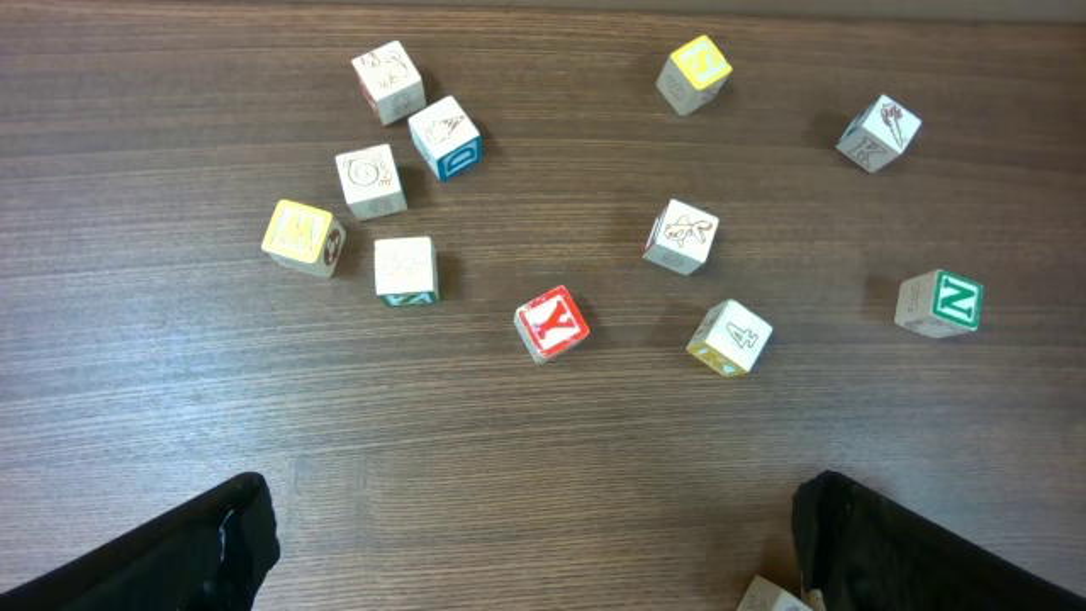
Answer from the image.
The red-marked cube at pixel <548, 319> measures 34 mm across.
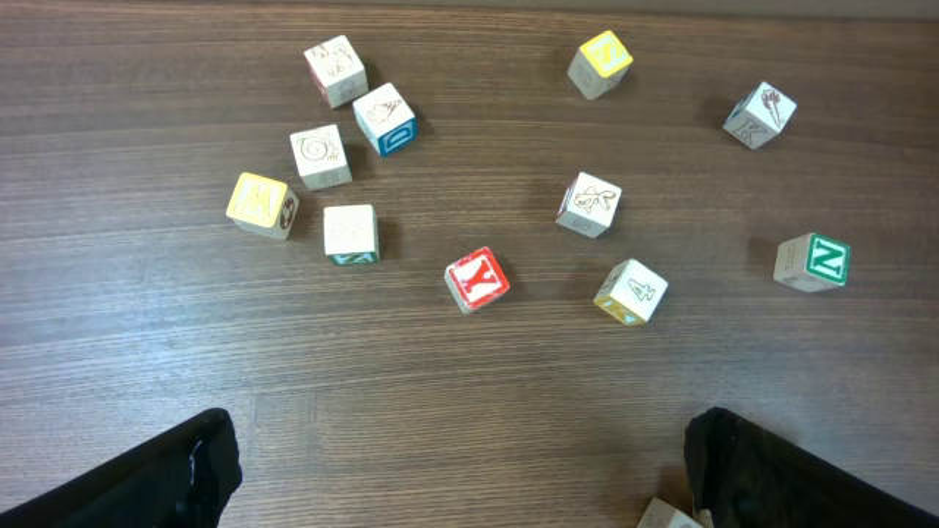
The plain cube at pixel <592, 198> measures 33 mm across.
